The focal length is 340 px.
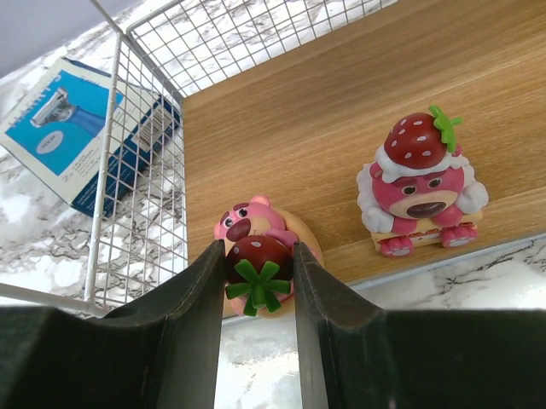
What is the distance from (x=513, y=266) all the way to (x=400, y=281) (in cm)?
5.3

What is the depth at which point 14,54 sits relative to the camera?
468 mm

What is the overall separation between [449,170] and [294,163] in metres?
0.106

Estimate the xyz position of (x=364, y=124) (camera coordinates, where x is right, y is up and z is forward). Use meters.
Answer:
(0.056, 0.053, 0.210)

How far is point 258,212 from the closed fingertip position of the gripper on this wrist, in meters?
0.024

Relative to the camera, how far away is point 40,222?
12.26 inches

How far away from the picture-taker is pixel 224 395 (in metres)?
0.069

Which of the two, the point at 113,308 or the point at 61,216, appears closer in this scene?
the point at 113,308

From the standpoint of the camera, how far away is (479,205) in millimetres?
139

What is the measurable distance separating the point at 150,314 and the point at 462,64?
0.222m

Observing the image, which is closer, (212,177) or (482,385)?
(482,385)

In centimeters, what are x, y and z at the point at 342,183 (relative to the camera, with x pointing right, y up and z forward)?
(4.0, 1.5, 19.9)

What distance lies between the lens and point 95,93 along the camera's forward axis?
0.317 metres

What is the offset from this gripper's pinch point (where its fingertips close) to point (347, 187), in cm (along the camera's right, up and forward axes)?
(4.9, 3.1, 4.7)

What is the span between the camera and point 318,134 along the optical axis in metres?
0.220

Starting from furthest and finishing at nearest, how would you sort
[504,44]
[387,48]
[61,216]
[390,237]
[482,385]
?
[61,216] → [387,48] → [504,44] → [390,237] → [482,385]

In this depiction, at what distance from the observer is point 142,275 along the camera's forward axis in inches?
9.54

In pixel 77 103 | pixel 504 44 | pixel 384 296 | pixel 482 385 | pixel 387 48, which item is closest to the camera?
pixel 482 385

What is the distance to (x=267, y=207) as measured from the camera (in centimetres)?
17.3

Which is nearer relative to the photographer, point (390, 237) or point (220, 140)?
point (390, 237)

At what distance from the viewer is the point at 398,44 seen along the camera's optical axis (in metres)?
0.227

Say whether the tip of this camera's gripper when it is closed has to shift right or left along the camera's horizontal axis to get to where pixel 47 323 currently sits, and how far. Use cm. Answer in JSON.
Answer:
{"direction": "left", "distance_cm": 1.6}

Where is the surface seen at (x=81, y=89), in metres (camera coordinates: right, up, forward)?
(-0.194, 0.119, 0.332)

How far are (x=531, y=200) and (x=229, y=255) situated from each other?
14.5 cm

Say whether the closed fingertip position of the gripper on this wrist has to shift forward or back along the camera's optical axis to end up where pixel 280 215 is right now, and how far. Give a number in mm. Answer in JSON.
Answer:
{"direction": "forward", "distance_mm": 26}

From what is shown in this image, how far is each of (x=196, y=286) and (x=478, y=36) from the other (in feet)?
0.748

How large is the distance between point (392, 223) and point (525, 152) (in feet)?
0.282
